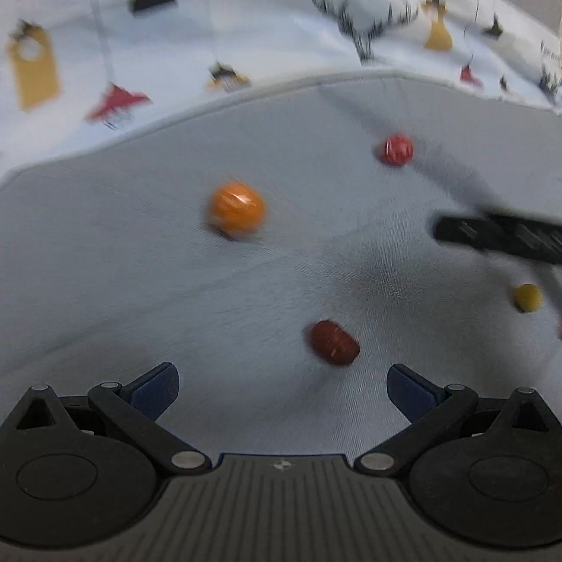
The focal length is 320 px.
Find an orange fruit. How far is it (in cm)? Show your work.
Location: (236, 211)
Edge pixels: (210, 197), (262, 223)
Span in the image = √((262 - 210)² + (223 - 197)²) = 58 px
Real span ≈ 4.2 cm
Distance from the camera = focal length · real span / span in the image = 320 · 4.2 / 58 = 23.2 cm
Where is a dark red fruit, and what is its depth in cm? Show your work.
Location: (333, 342)
Edge pixels: (311, 325), (353, 361)
Span in the image = √((353 - 311)² + (361 - 325)²) = 55 px
Real span ≈ 3.5 cm
Distance from the camera = focal length · real span / span in the image = 320 · 3.5 / 55 = 20.4 cm
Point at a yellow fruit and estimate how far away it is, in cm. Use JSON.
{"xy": [527, 298], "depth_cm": 22.3}
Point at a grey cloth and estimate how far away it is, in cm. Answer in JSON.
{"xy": [78, 280], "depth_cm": 20.4}
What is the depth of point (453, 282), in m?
0.23
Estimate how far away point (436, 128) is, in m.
0.32
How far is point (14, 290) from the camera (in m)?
0.19
